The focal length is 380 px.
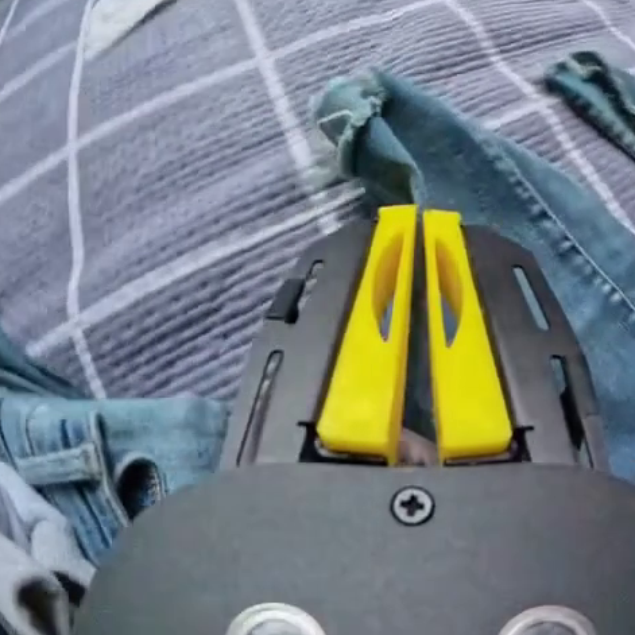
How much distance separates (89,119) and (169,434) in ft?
1.046

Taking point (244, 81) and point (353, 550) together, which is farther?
point (244, 81)

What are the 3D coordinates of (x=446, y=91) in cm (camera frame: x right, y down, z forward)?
(10.3, -18.7, 26.4)

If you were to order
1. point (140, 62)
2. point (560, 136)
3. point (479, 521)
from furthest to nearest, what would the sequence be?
point (140, 62)
point (560, 136)
point (479, 521)

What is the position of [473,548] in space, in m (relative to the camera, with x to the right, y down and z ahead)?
(0.020, 0.035, 0.048)

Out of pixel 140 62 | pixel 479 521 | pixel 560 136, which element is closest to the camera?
pixel 479 521

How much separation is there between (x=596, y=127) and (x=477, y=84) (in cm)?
11.8

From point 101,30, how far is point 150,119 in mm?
204

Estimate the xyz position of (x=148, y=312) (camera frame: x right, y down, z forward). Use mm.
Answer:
(-120, 1, 266)

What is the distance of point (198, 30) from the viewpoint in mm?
321

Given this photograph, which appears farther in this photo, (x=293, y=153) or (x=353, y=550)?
(x=293, y=153)

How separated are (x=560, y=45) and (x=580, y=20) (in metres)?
0.074

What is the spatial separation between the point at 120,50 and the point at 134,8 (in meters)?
0.077

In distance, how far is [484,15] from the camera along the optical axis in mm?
273

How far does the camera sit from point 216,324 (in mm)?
259

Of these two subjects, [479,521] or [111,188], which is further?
[111,188]

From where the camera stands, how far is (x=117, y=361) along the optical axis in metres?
0.268

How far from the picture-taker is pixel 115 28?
344 mm

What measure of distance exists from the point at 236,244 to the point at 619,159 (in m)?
0.319

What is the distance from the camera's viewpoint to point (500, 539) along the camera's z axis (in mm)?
48

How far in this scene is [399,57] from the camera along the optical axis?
0.893 ft

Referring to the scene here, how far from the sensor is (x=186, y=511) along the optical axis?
0.060 m

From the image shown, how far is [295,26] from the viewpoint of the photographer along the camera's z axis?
0.301m
